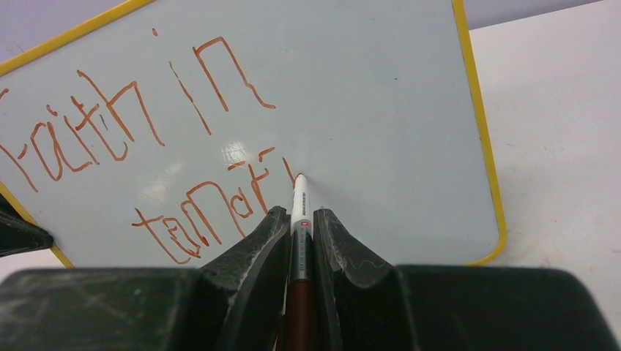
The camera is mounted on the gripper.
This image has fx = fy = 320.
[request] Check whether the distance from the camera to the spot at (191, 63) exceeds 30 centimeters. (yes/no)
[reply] no
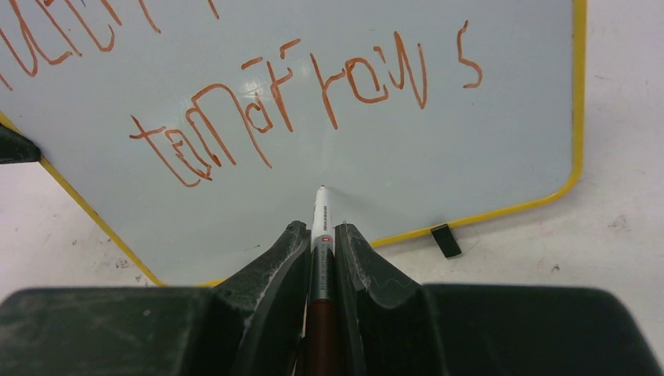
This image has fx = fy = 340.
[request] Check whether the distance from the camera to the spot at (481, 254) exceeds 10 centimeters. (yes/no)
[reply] yes
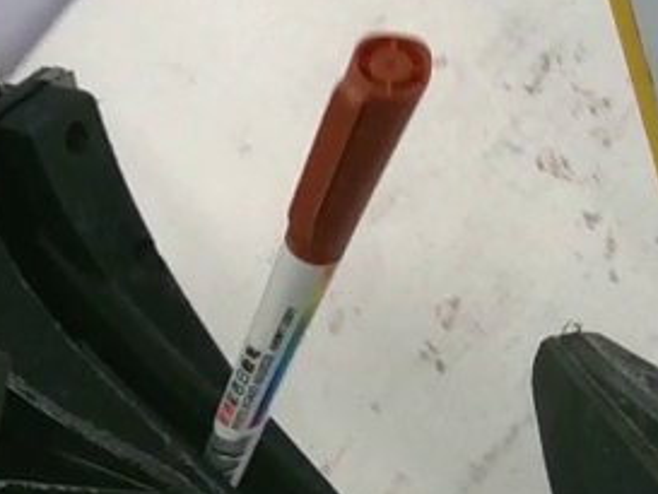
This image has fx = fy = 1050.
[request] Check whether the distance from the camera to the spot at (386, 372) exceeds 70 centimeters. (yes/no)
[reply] no
